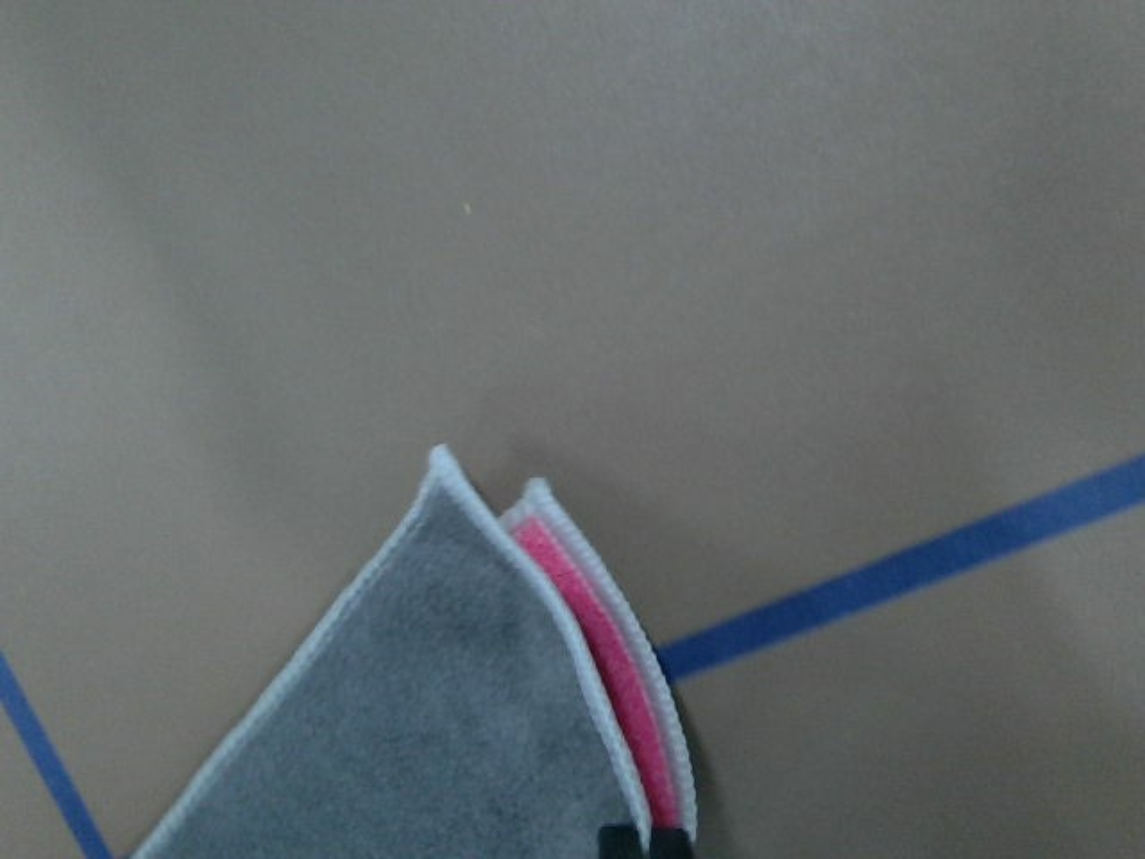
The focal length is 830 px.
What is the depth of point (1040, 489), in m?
0.186
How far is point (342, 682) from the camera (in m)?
0.225
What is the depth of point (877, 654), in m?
0.202
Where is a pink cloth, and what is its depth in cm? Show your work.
Location: (618, 670)
Edge pixels: (534, 516), (679, 814)
Size in the image = √((679 - 534)² + (814 - 516)²) = 331 px
Physical size ≈ 7.6 cm
Depth = focal length · physical size / size in the image = 830 · 7.6 / 331 = 19.1 cm
